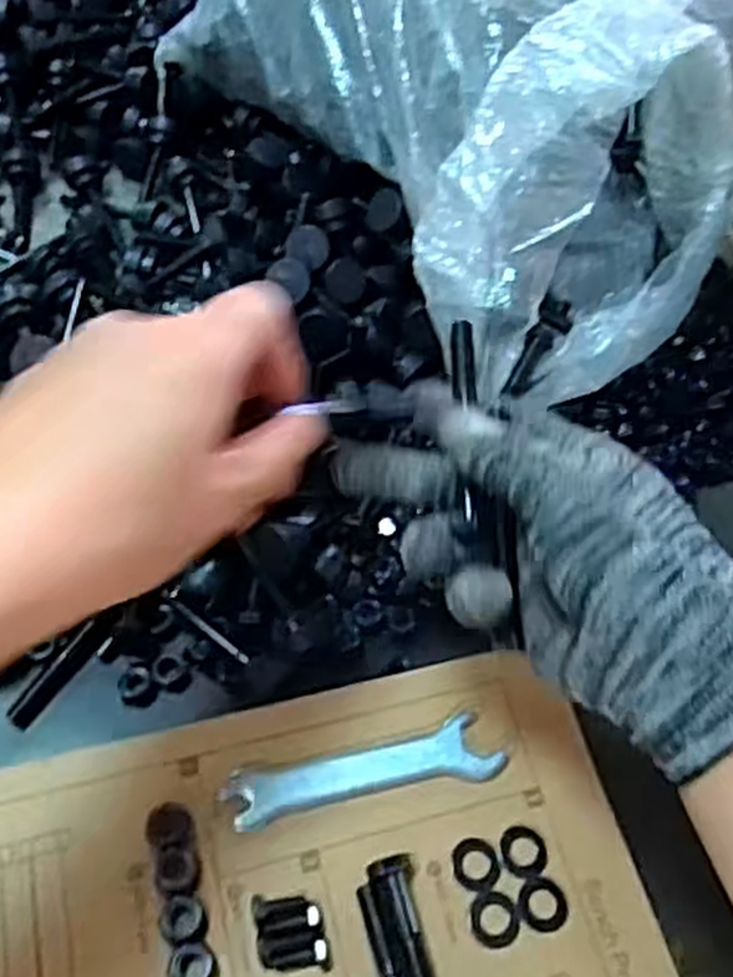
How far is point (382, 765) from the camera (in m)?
0.388
